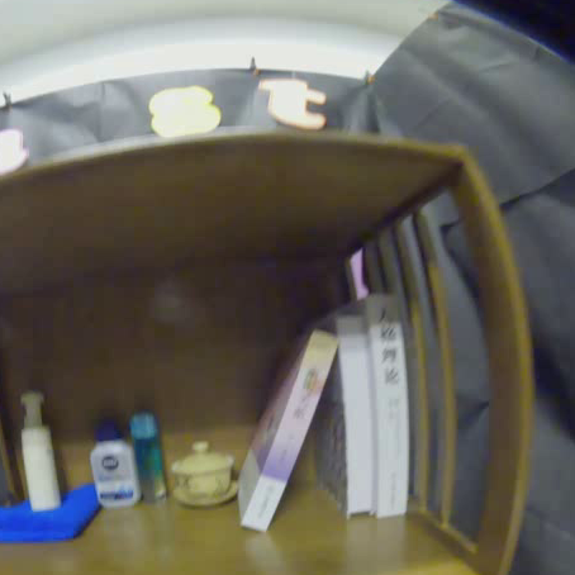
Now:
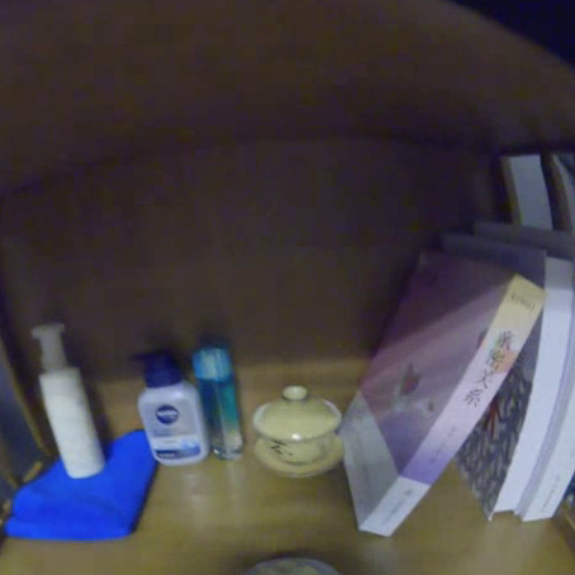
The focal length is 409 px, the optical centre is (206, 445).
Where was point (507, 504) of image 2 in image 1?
[361, 506]
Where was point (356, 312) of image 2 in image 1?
[244, 389]
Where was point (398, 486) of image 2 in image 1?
[261, 485]
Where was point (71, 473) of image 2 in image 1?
[34, 506]
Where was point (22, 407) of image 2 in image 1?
[3, 455]
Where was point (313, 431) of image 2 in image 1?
[211, 467]
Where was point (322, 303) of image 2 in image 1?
[219, 384]
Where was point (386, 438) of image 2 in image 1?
[257, 461]
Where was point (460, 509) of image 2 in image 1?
[332, 519]
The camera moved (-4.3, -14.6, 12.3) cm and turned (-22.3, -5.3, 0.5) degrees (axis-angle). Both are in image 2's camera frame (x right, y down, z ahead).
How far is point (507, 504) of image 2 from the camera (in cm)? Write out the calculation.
Same point in image 1: (361, 506)
Lens distortion: too large to triangulate
Estimated depth ≈ 26.9 cm
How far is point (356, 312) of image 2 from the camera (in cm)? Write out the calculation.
Same point in image 1: (244, 389)
Lens distortion: too large to triangulate
Estimated depth ≈ 34.4 cm
